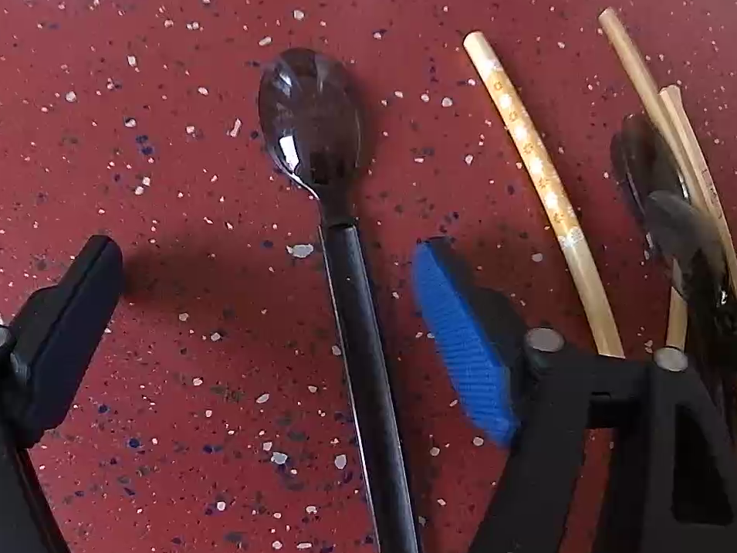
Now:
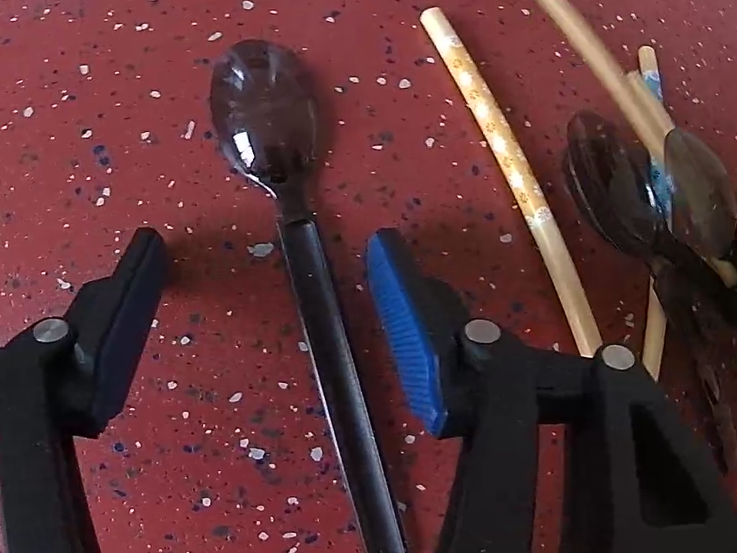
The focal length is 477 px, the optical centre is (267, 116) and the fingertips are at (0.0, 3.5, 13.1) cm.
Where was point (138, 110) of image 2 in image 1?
[185, 104]
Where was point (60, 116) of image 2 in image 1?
[104, 103]
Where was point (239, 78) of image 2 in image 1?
[287, 84]
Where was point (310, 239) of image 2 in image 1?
[350, 244]
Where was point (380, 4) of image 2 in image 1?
[426, 25]
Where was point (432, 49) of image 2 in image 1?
[473, 71]
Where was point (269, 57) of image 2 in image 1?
[317, 66]
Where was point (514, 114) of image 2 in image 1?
[549, 140]
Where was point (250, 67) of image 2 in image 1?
[298, 74]
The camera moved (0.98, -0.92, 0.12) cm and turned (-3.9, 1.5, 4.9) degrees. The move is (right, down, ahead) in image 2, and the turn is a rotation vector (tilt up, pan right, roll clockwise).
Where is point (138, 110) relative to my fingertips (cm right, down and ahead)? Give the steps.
Match in image 1: (185, 104)
Lens distortion: small
Corrected for the turn = (185, 104) rotated by (3.9, -1.5, -4.9) degrees = (170, 79)
Disparity in x = 170 - 138 = 32 px
Pixels from centre = 170 - 267 = -97 px
Depth = (focal length * move right - pixels from centre * move ahead) / disparity = (477 * 0.98 - (-97) * 0.12) / 32 = (467.46 - (-11.64)) / 32 = 479.1 / 32 = 15.0 cm
Right of the camera = (x - centre x) * depth / focal length = (138 - 267) * 15.0 / 477 = -4.1 cm
Down from the camera = (y - centre y) * depth / focal length = (110 - 116) * 15.0 / 477 = -0.2 cm
Offset = (right, down, depth) - fingertips = (-4.1, -0.2, 15.0) - (0.0, 3.5, 13.1) = (-4.1, -3.7, 1.9) cm
Between the fingers? no
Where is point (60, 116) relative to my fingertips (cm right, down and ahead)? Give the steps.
Match in image 1: (104, 103)
Lens distortion: small
Corrected for the turn = (104, 103) rotated by (3.9, -1.5, -4.9) degrees = (87, 85)
Disparity in y = 85 - 116 = -31 px
Pixels from centre = 85 - 116 = -31 px
Depth = (focal length * move down - pixels from centre * move ahead) / disparity = (477 * (-0.92) - (-31) * 0.12) / (-31) = (-438.84 - (-3.72)) / (-31) = -435.12 / (-31) = 14.0 cm
Right of the camera ~ -6.5 cm
Down from the camera ~ 0.0 cm
Offset = (right, down, depth) - fingertips = (-6.5, 0.0, 14.0) - (0.0, 3.5, 13.1) = (-6.5, -3.5, 0.9) cm
Between the fingers? no
